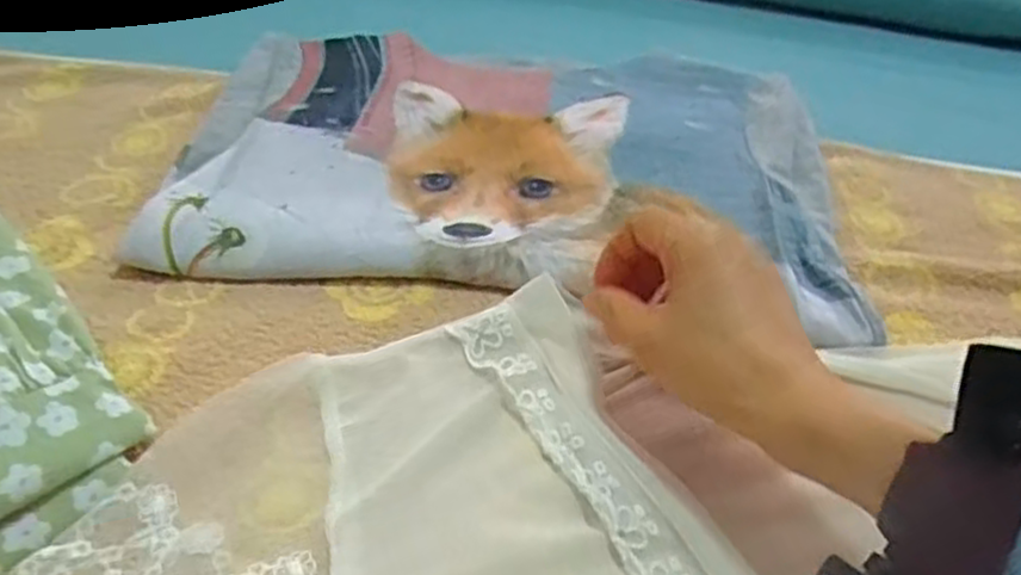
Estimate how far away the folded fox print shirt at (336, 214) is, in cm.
52.6
